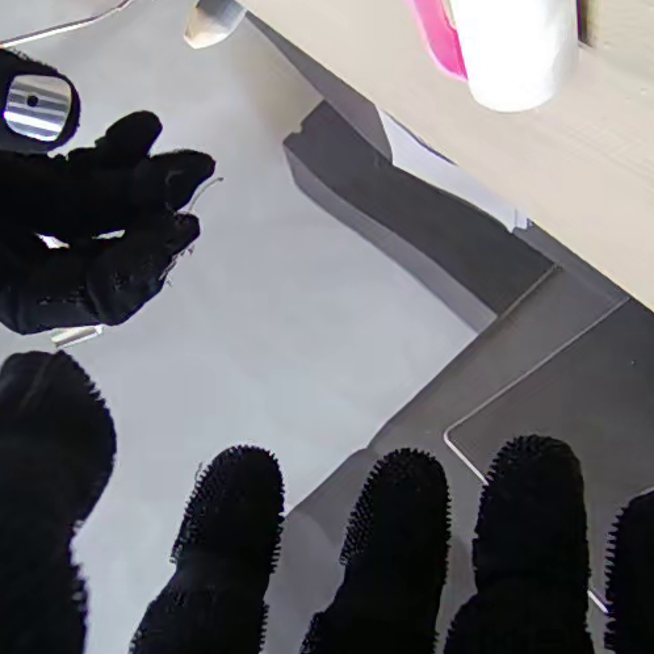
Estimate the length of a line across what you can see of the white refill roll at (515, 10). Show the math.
Physical size ≈ 4.5 cm
Edge pixels: (453, 13), (576, 8)
Size in pixels = √((576 - 453)² + (13 - 8)²) = 123 px
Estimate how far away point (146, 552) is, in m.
0.604
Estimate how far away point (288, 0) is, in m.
0.585
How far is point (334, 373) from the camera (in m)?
0.616
